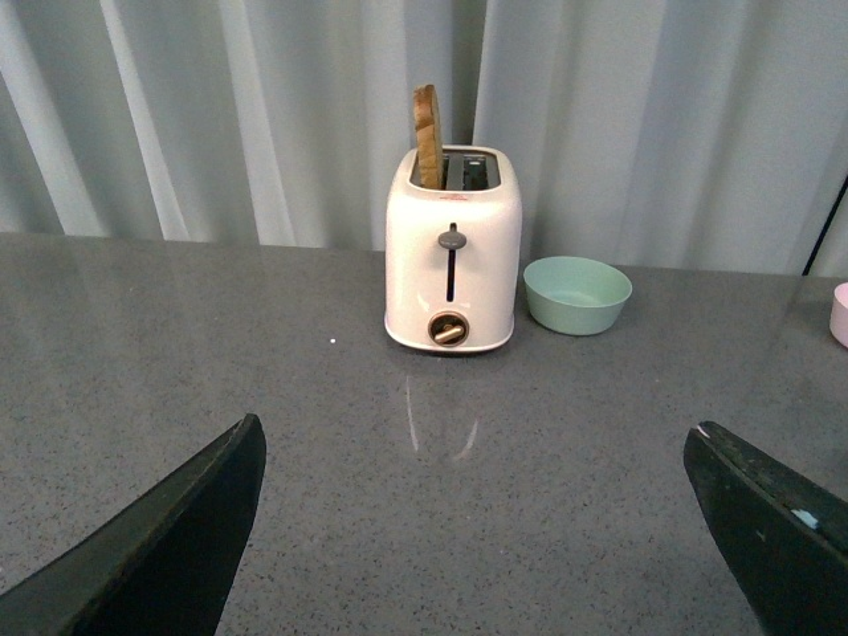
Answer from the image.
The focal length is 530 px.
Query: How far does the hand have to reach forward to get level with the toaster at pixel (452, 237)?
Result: Approximately 13.5 in.
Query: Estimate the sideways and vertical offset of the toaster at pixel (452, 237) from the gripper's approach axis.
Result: Right 0.6 in, down 3.5 in.
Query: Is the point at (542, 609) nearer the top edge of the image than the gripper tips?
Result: No.
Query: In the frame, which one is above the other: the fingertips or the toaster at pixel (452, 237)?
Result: The toaster at pixel (452, 237).
